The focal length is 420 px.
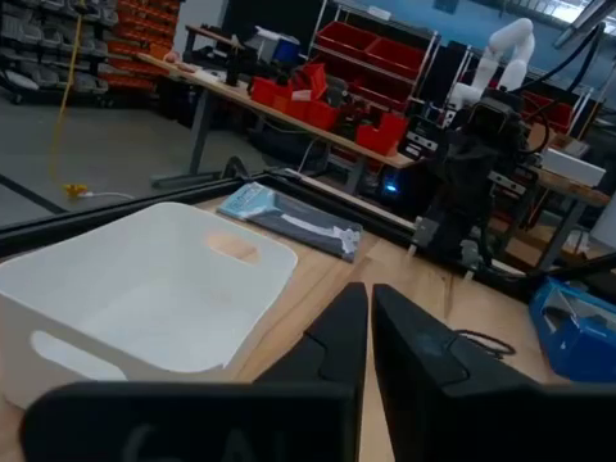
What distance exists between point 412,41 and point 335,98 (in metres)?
2.452

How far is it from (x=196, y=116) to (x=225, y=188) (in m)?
2.546

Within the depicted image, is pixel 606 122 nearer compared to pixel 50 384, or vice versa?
pixel 50 384

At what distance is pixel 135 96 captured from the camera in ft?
15.301

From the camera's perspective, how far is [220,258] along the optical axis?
392mm

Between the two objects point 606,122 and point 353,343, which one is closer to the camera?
point 353,343

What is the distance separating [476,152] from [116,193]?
2.607 meters

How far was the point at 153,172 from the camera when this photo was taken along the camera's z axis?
319.5cm

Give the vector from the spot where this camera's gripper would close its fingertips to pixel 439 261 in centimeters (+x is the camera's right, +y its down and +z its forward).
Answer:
(22.1, 3.4, 62.8)

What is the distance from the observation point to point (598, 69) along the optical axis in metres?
4.247

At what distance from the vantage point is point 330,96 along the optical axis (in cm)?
243.9

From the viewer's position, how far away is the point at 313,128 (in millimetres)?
2310

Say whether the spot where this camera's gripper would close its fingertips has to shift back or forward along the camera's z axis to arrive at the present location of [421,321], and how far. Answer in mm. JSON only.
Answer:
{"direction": "back", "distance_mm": 28}

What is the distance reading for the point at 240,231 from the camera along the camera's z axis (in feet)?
1.295

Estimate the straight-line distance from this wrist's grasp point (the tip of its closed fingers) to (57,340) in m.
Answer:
0.196

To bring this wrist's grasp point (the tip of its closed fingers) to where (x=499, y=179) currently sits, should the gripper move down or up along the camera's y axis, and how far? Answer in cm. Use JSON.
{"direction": "up", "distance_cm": 8.8}

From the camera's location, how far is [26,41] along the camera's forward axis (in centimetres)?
363.1

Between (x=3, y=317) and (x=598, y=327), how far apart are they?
0.600 metres

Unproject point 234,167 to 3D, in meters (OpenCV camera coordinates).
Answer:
(-0.136, -0.119, 0.787)

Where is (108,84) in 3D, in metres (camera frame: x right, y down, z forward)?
(-2.013, -1.490, 4.342)

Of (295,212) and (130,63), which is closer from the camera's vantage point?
(295,212)

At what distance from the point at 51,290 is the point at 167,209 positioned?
0.426 ft

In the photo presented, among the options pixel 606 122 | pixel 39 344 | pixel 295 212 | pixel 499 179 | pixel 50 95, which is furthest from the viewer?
pixel 606 122

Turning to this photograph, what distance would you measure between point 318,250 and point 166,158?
3.281 m

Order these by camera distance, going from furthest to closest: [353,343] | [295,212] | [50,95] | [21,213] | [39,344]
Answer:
1. [50,95]
2. [21,213]
3. [295,212]
4. [39,344]
5. [353,343]

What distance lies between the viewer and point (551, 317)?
586 millimetres

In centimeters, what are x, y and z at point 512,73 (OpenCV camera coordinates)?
(98.5, -75.7, 193.0)
